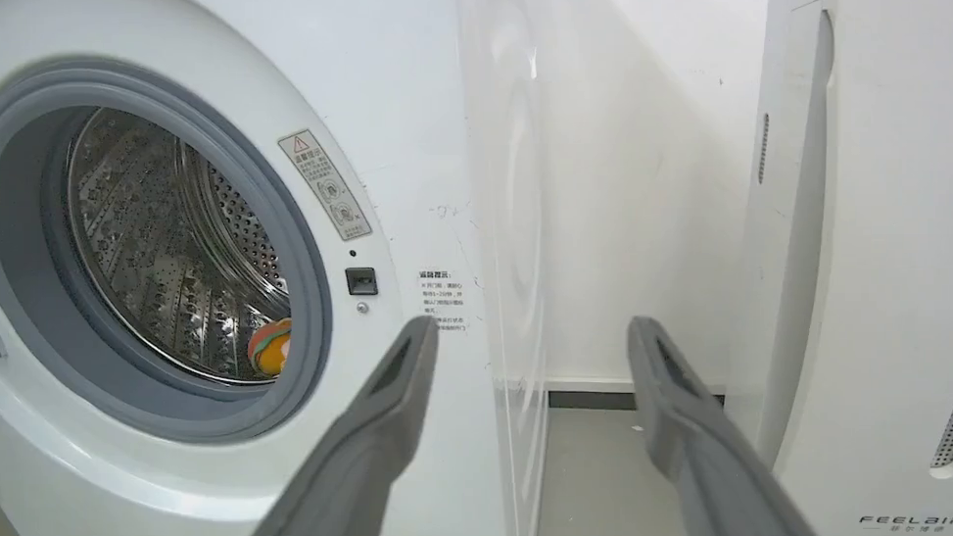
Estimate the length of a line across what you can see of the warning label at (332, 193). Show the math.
Physical size: about 8.2 cm
Edges: (292, 135), (361, 235)
Size in the image = sqrt((361 - 292)^2 + (235 - 135)^2) = 121 px
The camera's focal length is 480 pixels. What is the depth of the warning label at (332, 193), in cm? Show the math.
Distance from the camera = focal length * physical size / size in the image = 480 * 8.2 / 121 = 32.5 cm
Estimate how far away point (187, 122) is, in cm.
33.9
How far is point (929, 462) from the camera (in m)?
0.533
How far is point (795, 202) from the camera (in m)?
0.483
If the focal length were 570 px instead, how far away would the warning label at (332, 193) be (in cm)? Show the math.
Distance from the camera = focal length * physical size / size in the image = 570 * 8.2 / 121 = 38.6 cm
